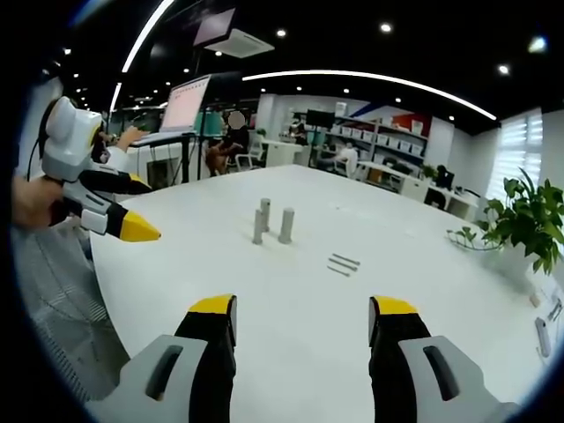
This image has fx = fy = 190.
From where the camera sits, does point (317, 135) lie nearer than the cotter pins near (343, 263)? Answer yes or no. No.
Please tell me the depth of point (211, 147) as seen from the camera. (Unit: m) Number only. 2.055
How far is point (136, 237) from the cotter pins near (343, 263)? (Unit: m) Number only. 0.304
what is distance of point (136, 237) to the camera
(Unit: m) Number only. 0.135
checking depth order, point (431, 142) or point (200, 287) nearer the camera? point (200, 287)
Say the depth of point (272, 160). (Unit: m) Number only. 3.675
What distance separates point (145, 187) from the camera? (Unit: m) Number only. 0.212
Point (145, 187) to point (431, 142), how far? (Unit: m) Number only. 5.709
